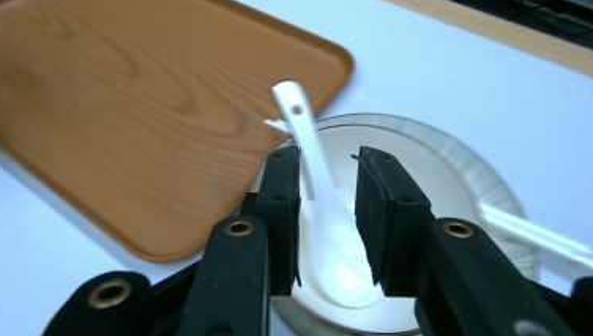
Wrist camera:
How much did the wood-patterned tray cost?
Can't tell from the photo.
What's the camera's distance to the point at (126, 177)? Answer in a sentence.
The photo places the point at (126, 177) at a depth of 25.8 cm.
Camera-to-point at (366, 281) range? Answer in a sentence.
The camera sees the point at (366, 281) at a depth of 19.8 cm.
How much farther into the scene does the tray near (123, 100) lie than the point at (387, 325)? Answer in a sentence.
The depth gap between the point at (387, 325) and the farther tray near (123, 100) is 11.4 cm.
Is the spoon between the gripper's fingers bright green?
No, it's white.
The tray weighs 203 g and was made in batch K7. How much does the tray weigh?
203 g
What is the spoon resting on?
The round plate.
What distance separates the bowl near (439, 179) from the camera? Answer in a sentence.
Seen from the camera, the bowl near (439, 179) lies at a depth of 19.4 cm.
